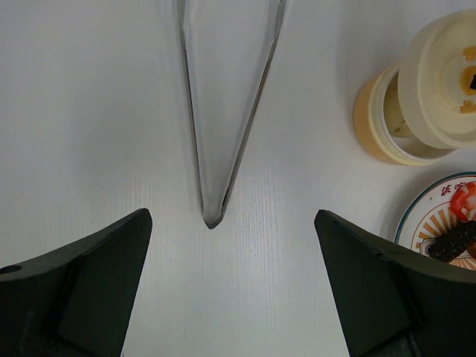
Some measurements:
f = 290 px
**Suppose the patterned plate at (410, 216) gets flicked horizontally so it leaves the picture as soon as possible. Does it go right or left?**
right

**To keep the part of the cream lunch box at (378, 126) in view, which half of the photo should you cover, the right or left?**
left

